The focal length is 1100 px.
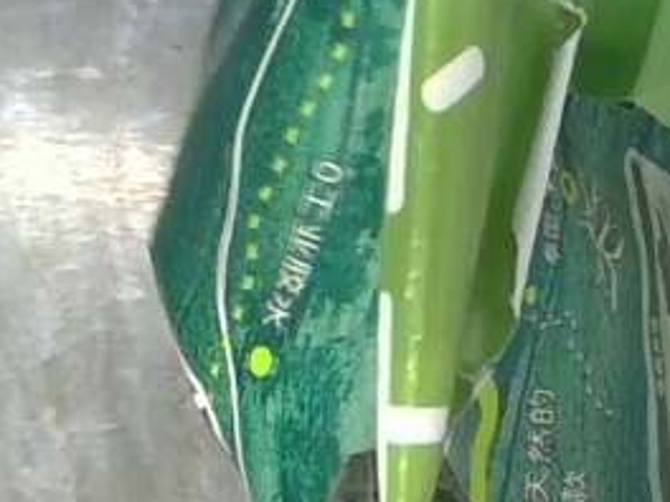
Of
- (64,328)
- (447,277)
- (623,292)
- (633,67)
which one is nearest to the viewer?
(447,277)

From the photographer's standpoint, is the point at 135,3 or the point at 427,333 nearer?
the point at 427,333

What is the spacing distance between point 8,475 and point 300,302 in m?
0.15

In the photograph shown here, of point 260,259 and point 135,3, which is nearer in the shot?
point 260,259

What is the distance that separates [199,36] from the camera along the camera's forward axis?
304 millimetres

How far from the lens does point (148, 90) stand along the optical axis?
0.986 feet

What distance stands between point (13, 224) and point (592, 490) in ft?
0.58

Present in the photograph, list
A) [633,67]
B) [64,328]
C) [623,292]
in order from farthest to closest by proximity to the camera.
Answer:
[64,328]
[623,292]
[633,67]

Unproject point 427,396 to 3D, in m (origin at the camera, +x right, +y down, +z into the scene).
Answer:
(0.009, 0.015, 0.108)

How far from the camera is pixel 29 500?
0.28 meters

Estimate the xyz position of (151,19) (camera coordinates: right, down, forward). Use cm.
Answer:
(-4.9, -6.2, 30.5)

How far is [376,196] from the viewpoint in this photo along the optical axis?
0.16m

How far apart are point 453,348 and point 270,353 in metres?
0.06

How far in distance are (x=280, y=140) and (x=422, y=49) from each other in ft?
0.23

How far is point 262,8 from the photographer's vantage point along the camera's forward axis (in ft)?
0.61

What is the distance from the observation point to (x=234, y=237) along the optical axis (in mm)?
175

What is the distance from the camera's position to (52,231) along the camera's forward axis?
292 millimetres

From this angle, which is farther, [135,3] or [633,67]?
[135,3]

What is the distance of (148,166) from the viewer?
0.973ft

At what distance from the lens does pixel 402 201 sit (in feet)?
0.35

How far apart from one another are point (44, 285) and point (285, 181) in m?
0.14

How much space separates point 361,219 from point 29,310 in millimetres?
153

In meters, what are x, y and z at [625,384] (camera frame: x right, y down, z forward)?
(0.050, 0.023, 0.182)
